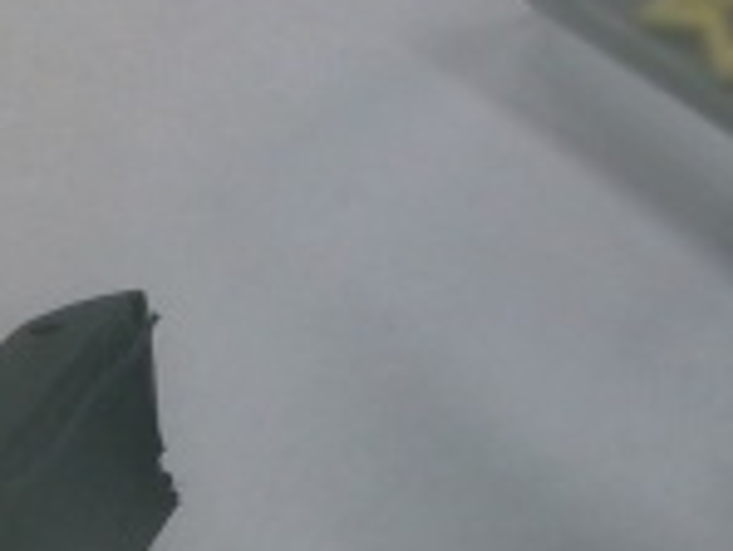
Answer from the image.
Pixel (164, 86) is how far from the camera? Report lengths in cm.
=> 18.8 centimeters, roughly.
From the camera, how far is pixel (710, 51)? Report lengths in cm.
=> Around 14.1 centimeters.
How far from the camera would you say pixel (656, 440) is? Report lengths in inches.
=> It's 5.2 inches away.
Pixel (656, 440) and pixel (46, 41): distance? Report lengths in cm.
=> Around 13.3 centimeters.
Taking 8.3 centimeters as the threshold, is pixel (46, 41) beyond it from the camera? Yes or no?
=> Yes.
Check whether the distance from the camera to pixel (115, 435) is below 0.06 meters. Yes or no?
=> No.
